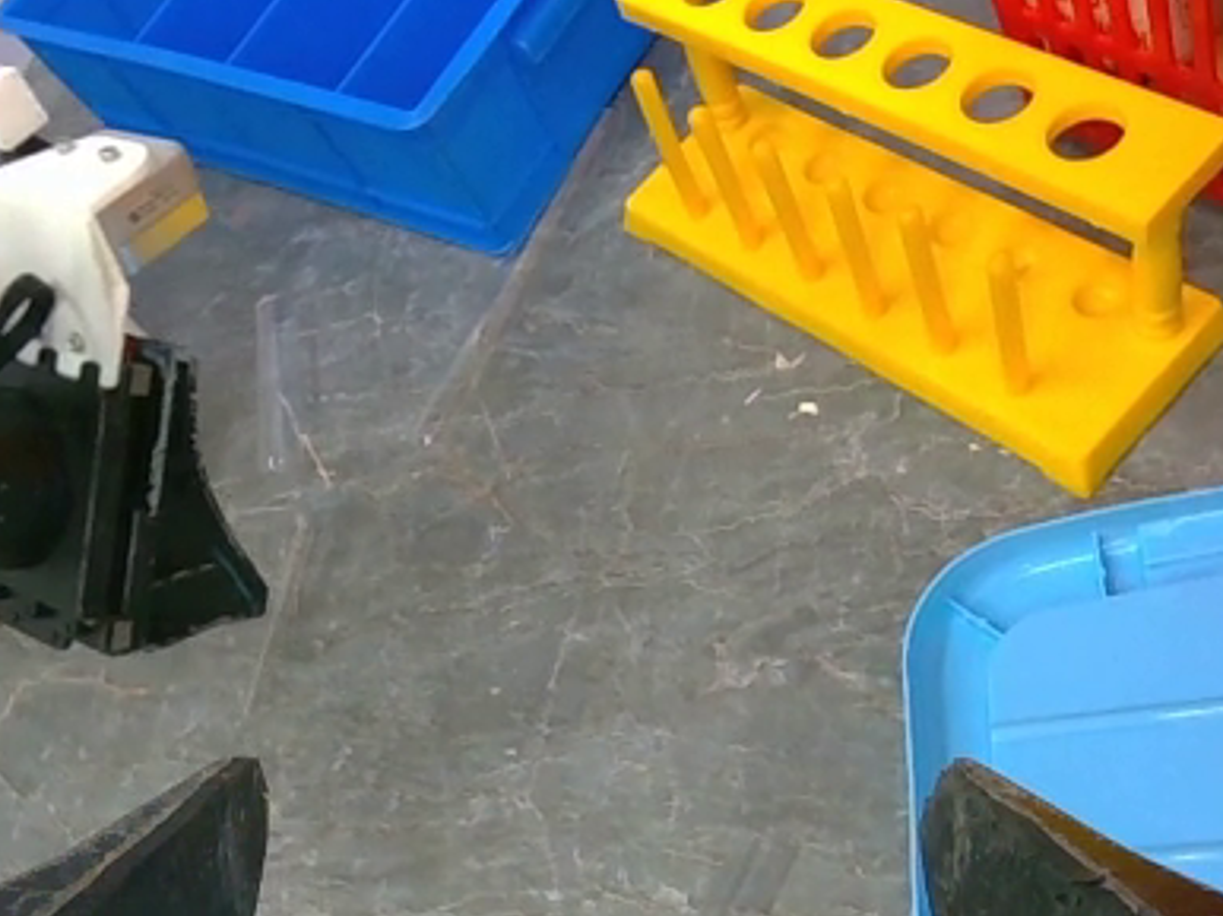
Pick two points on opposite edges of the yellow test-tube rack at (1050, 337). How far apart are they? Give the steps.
Actual size ~ 11.5 cm
Edges: (824, 338), (999, 40)
Apparent size = sqrt((999 - 824)**2 + (338 - 40)**2) = 346 px
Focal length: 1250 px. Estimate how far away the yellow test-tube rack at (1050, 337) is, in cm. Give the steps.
Depth = focal length * actual size / apparent size = 1250 * 11.5 / 346 = 41.5 cm
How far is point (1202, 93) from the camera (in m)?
0.377
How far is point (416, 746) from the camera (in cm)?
46.5
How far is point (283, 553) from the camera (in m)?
0.532
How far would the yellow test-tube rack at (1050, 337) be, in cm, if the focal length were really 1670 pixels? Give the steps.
Depth = focal length * actual size / apparent size = 1670 * 11.5 / 346 = 55.5 cm
